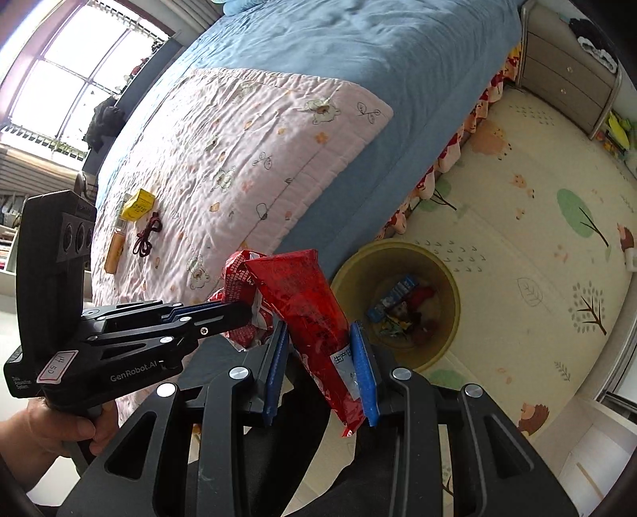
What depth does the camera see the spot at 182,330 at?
About 11.9 cm.
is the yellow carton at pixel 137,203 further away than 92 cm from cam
No.
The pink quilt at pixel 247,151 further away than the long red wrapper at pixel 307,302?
Yes.
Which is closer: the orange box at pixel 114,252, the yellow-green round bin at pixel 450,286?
The yellow-green round bin is nearer the lens.
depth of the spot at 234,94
It's about 41.6 cm away.
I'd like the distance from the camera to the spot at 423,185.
Looks like 55.2 cm.
